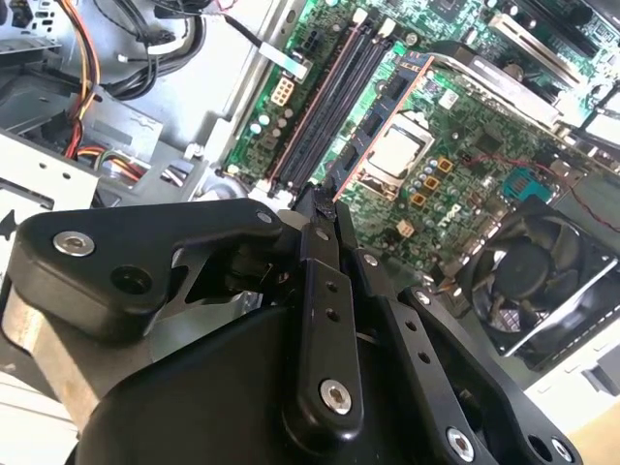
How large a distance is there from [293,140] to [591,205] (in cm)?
22.7

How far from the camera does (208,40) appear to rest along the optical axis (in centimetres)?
29.3

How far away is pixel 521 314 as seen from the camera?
25.7cm

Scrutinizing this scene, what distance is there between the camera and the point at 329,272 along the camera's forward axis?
9.8 cm

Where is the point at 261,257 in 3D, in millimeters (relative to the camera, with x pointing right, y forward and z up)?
(-14, 110, -7)

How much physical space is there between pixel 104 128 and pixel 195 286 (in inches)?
8.51

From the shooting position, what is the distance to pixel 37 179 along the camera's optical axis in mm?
175

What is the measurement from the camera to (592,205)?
27.3cm

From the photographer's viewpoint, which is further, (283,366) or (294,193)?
(294,193)

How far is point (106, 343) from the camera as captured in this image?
0.217 ft

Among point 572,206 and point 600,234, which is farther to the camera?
point 572,206

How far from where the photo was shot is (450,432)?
0.065 metres

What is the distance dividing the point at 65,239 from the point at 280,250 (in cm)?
5.7

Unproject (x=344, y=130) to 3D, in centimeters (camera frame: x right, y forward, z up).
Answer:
(2.9, 31.6, 8.4)

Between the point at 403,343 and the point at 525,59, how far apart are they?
29.5 cm

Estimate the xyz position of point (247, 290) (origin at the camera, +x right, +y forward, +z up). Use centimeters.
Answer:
(-1.7, 10.9, -1.7)

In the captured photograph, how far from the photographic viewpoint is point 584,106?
12.23 inches

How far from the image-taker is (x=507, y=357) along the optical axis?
10.76 inches

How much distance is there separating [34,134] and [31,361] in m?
0.225

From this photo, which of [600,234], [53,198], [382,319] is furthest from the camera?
[600,234]

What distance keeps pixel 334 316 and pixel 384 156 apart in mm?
258

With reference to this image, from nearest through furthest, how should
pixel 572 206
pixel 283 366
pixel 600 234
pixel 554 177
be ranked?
pixel 283 366
pixel 600 234
pixel 572 206
pixel 554 177

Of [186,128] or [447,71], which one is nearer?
[447,71]
